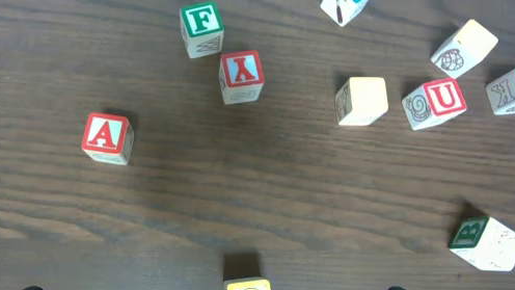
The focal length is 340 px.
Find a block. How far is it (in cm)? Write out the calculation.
Pixel: (486, 243)
Endpoints: (475, 266), (501, 223)
Size in pixels = sqrt((501 - 475)^2 + (266 - 223)^2) = 50 px
True size: about 3.9 cm
Distance = focal length * true size / size in pixels = 340 * 3.9 / 50 = 26.5 cm
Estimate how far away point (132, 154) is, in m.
0.28
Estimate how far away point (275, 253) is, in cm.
26.9
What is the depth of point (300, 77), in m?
0.30
